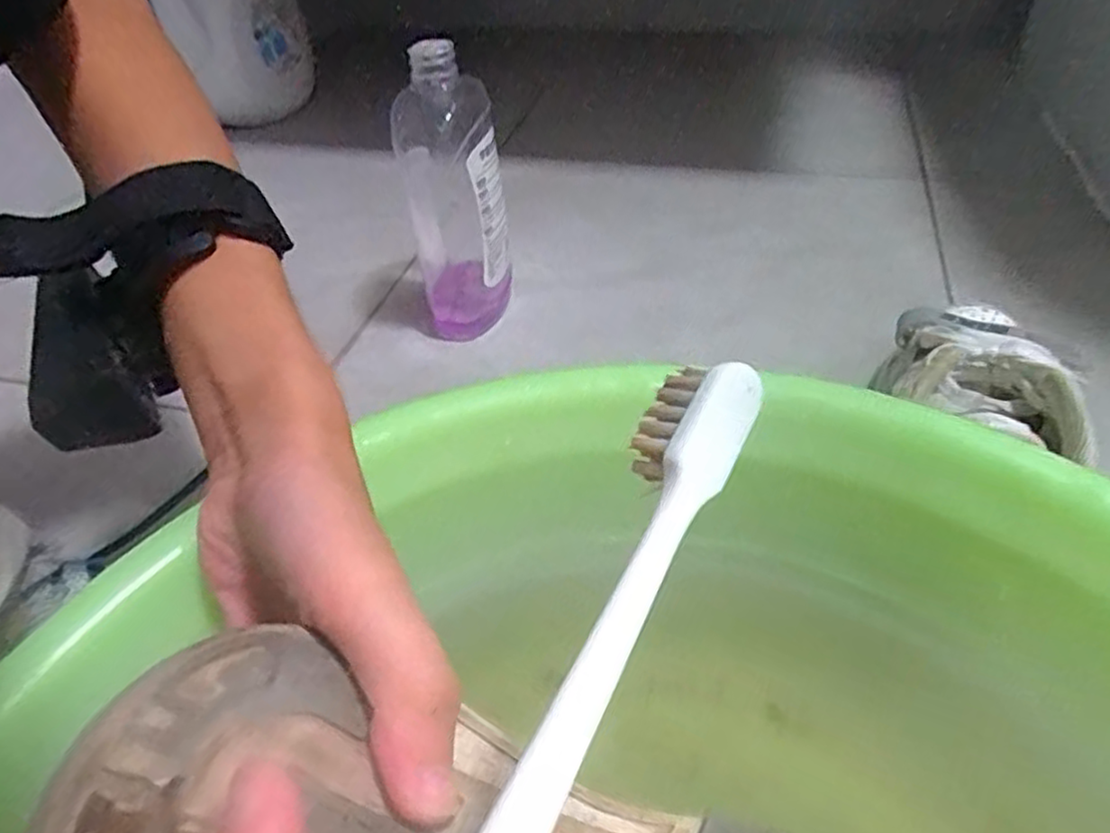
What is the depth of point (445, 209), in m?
0.425
